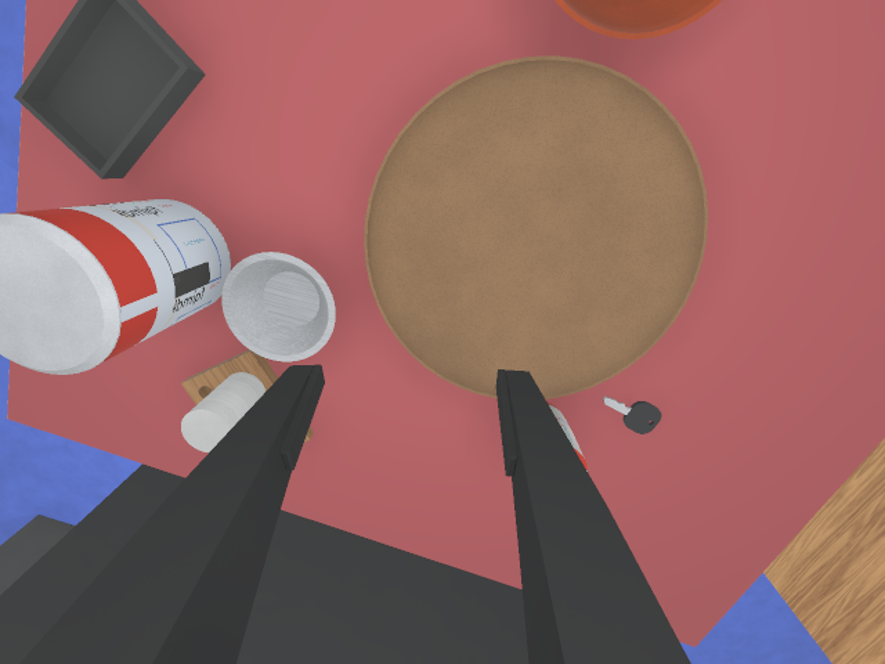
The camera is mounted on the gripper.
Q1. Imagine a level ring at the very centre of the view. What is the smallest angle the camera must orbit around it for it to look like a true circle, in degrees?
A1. 20°

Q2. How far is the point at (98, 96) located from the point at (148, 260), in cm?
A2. 13 centimetres

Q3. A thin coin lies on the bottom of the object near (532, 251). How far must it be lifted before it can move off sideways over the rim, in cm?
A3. 2 centimetres

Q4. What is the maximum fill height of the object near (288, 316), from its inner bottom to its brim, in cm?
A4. 2 centimetres

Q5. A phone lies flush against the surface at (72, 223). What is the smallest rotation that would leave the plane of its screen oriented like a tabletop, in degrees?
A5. 90°

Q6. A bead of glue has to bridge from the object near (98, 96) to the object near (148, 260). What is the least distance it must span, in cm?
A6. 2 centimetres

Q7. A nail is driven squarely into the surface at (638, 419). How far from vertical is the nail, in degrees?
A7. 0°

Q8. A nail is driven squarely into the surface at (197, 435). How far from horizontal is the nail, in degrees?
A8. 90°

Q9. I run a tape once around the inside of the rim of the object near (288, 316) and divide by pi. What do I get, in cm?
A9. 6 centimetres

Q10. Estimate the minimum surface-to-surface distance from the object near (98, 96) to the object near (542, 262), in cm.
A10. 12 centimetres

